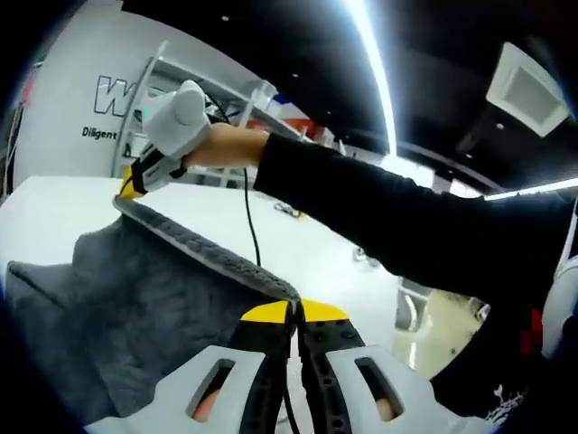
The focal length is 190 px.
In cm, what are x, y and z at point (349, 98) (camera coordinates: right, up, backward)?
(111.9, 232.0, -312.2)

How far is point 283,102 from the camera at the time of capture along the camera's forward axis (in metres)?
3.752

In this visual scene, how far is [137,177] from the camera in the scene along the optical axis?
0.189 m

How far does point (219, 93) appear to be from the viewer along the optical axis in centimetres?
213.2

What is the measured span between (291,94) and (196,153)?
4.281m

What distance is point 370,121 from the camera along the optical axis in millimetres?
3871

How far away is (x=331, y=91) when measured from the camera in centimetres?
307.6

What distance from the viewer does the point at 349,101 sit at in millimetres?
3269

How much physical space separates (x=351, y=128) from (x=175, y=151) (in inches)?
213.99

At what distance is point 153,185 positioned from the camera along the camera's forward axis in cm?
20.0

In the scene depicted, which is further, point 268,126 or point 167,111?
point 268,126

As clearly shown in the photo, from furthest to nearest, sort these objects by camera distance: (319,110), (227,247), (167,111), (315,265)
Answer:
(319,110) > (315,265) > (227,247) > (167,111)

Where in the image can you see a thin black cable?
(248, 217)

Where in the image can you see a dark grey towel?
(136,298)

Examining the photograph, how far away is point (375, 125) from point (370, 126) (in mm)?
180

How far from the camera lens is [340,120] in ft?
14.558

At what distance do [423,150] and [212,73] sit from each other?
16.554 feet

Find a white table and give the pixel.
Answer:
(54, 217)

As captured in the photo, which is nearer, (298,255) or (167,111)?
(167,111)

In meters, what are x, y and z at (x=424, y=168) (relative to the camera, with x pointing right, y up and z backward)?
(4.065, 1.480, -4.755)
